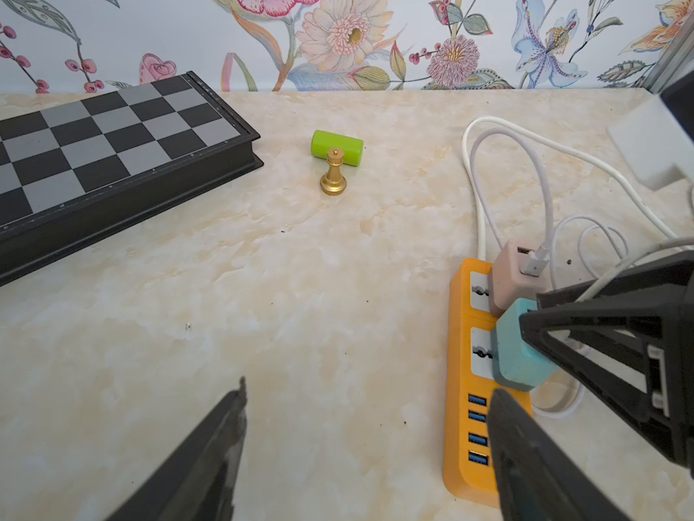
Q: If the orange power strip were nudged away from the picture's centre line, which way would it travel, left or right?
A: right
Q: Would the orange power strip survive a crop that discards everything to the left of the gripper?
A: yes
Q: Which side edge, left or right, could the teal adapter reach only after the longer sideways trip?
A: left
Q: If someone crossed the teal adapter over to the gripper's opposite side, would it move left or right as seen by the camera?
A: left
